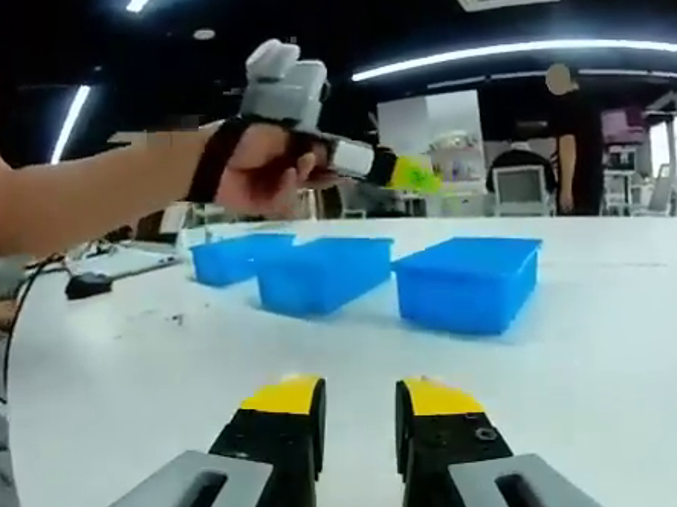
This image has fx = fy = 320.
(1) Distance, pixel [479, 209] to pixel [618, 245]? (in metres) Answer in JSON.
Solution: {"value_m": 2.63}
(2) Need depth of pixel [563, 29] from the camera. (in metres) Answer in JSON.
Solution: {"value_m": 2.16}
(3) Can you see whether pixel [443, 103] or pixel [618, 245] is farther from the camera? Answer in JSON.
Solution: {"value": "pixel [443, 103]"}
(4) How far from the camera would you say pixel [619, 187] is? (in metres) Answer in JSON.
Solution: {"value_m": 2.20}
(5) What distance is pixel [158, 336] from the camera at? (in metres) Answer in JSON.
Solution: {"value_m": 0.29}
